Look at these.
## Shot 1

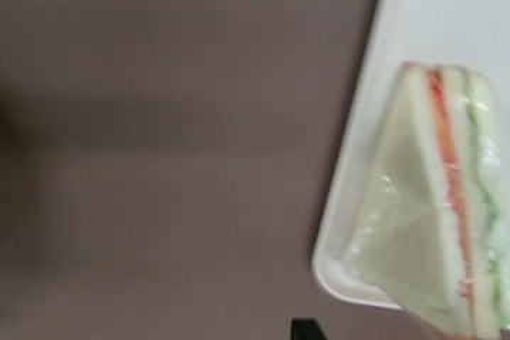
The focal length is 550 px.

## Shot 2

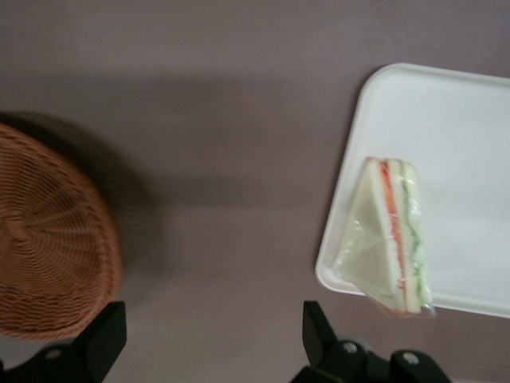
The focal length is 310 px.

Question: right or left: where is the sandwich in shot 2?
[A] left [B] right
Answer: B

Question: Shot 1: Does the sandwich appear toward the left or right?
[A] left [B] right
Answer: B

